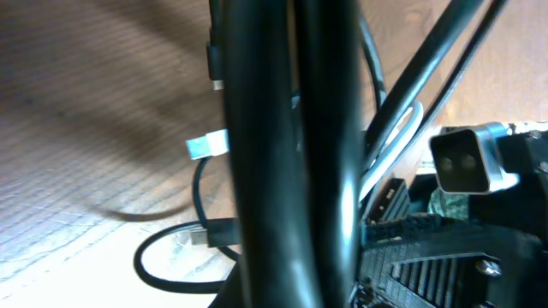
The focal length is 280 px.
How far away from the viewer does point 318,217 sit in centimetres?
6.3

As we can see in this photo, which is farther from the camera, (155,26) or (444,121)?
(444,121)

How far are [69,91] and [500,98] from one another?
0.778 m

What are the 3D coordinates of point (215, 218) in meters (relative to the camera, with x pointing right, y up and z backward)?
(-0.050, -0.051, -0.227)

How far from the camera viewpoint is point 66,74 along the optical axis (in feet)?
0.505

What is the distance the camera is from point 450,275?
0.132m

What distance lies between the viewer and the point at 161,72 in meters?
0.192

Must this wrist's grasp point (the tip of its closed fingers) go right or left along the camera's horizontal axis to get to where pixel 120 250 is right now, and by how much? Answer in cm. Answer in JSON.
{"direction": "left", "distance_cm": 9.9}

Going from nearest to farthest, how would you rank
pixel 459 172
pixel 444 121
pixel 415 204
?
pixel 459 172, pixel 415 204, pixel 444 121

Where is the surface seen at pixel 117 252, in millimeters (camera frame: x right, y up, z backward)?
(-101, -62, -176)

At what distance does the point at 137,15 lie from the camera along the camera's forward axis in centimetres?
17.9

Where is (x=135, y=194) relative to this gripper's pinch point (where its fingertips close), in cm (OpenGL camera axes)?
(-9.2, 0.8, -8.7)

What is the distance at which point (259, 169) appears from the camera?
5.4 cm

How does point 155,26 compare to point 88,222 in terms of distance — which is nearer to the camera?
point 88,222

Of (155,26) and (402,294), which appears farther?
(155,26)

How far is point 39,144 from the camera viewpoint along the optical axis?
0.147m

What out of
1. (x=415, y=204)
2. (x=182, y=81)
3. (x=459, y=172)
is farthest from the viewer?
(x=415, y=204)

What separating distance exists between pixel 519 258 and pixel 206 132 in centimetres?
20.1

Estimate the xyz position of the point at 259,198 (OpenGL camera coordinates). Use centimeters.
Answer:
(-0.3, -0.8, -5.4)

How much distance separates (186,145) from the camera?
20.7cm

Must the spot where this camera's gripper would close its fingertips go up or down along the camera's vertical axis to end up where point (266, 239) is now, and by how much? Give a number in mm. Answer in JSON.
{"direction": "up", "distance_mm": 17}

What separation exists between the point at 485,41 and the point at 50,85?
2.412ft

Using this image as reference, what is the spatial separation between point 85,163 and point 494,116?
79.3 cm

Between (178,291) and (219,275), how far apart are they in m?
0.037

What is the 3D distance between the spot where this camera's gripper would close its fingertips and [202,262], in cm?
14.6

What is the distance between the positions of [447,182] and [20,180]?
25.5 cm

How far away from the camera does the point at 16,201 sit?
5.56 inches
